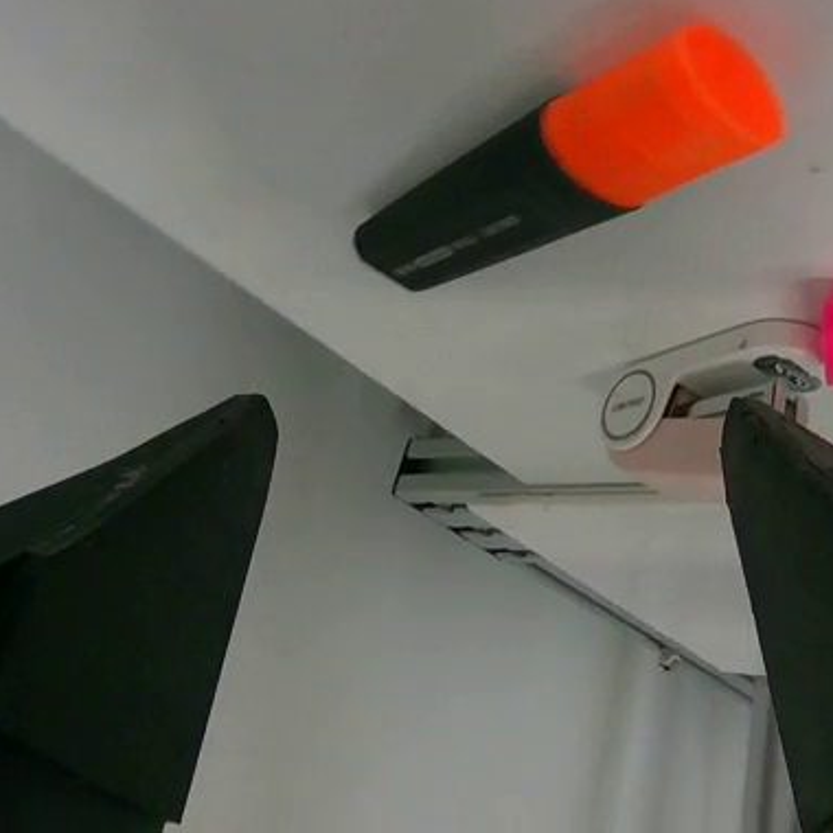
Q1. So if I just push forward from here, do I pass within 4 cm of the orange highlighter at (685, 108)?
A: No
B: Yes
A1. A

Q2. Along the gripper's pointing direction, how far is the fingertip plane from the orange highlighter?
A: 4.6 cm
B: 2.7 cm
C: 1.6 cm
A2. B

